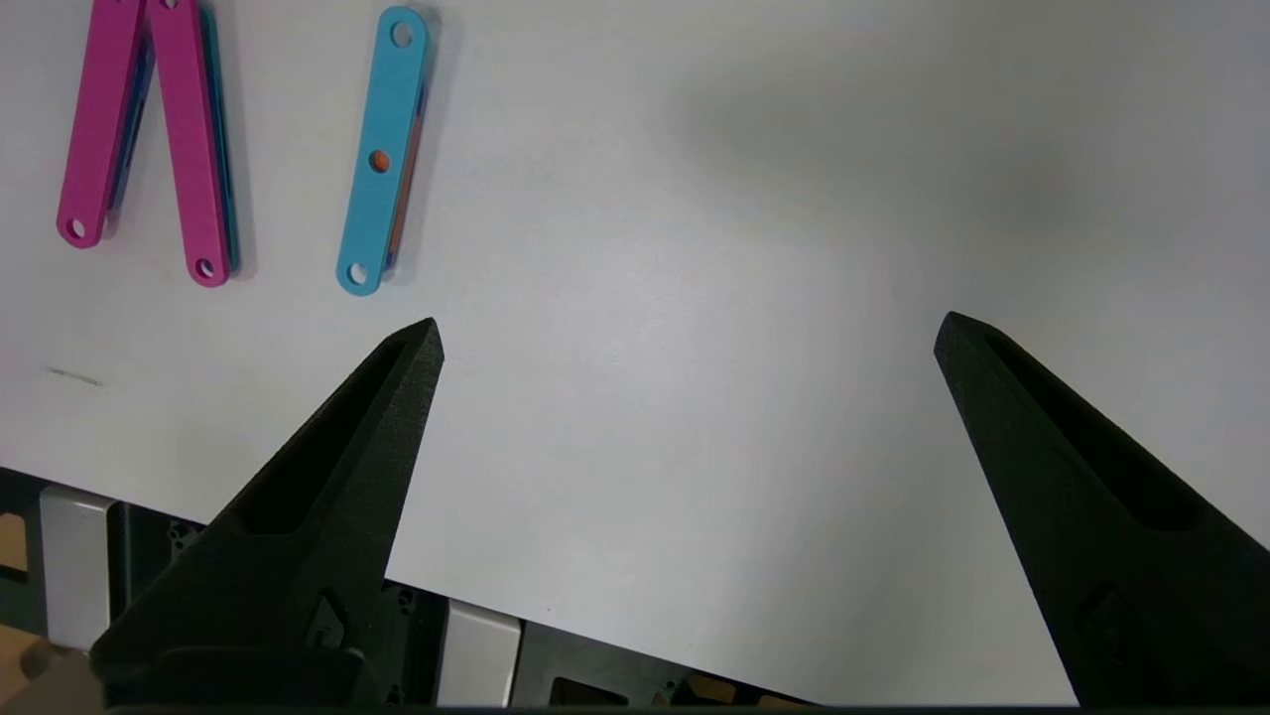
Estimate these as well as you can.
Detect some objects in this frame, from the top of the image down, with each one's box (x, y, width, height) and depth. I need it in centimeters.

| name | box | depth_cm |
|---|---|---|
| magenta plastic strip | [57, 0, 88, 248] | 26.8 |
| magenta plastic strip | [148, 0, 83, 287] | 27.3 |
| blue plastic strip | [199, 3, 41, 271] | 27.3 |
| blue plastic strip | [336, 6, 95, 290] | 27.3 |
| blue plastic strip | [109, 39, 45, 172] | 28.1 |

